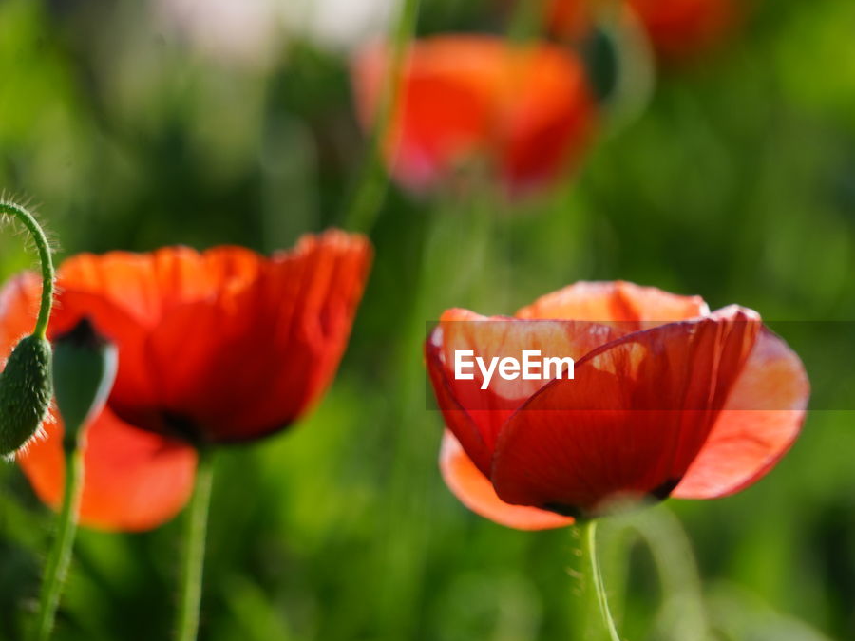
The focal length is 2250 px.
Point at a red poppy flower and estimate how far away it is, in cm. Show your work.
Pixel: (612, 405)
Edge pixels: (444, 420), (808, 384)
Span in pixels = √((808 − 444)² + (420 − 384)²) = 366 px
Actual span ≈ 6.2 cm
Depth = focal length × actual span ÷ span in pixels = 2250 × 6.2 ÷ 366 = 38.1 cm
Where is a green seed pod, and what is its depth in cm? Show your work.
Pixel: (83, 375)
Edge pixels: (74, 435), (87, 320)
Span in pixels = √((87 − 74)² + (435 − 320)²) = 116 px
Actual span ≈ 1.9 cm
Depth = focal length × actual span ÷ span in pixels = 2250 × 1.9 ÷ 116 = 36.9 cm
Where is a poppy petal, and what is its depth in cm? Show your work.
Pixel: (625, 416)
Edge pixels: (502, 497), (759, 327)
Span in pixels = √((759 − 502)² + (497 − 327)²) = 308 px
Actual span ≈ 5.2 cm
Depth = focal length × actual span ÷ span in pixels = 2250 × 5.2 ÷ 308 = 38.0 cm
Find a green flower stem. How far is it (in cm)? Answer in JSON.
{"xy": [609, 622], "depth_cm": 36.9}
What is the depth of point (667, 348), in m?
0.370
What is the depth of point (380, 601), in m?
0.600
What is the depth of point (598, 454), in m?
0.384
